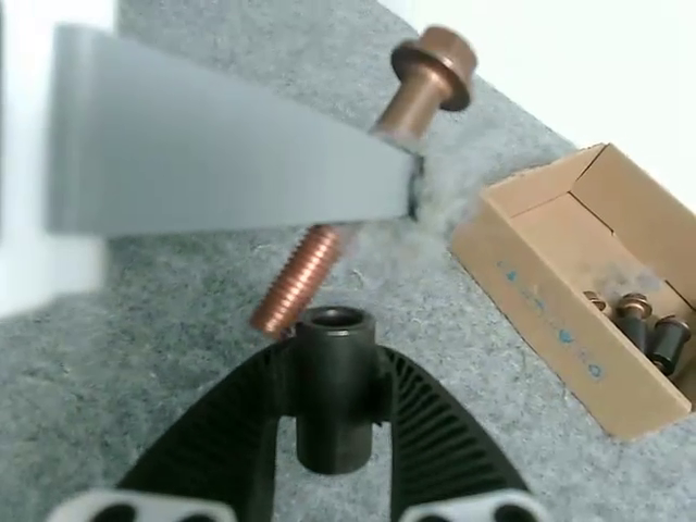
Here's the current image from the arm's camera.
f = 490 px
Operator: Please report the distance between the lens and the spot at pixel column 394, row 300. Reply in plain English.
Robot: Around 0.281 m.
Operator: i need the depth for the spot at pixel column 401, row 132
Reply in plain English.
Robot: The depth is 0.106 m.
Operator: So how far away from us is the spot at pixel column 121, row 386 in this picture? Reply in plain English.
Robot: 0.212 m.
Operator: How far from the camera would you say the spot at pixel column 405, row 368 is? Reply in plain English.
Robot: Looks like 0.116 m.
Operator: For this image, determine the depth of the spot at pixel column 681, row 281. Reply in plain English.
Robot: About 0.357 m.
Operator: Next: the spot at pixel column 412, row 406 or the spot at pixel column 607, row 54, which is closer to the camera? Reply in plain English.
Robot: The spot at pixel column 412, row 406 is closest.
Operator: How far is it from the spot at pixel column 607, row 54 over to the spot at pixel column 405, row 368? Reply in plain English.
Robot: Somewhere around 0.406 m.
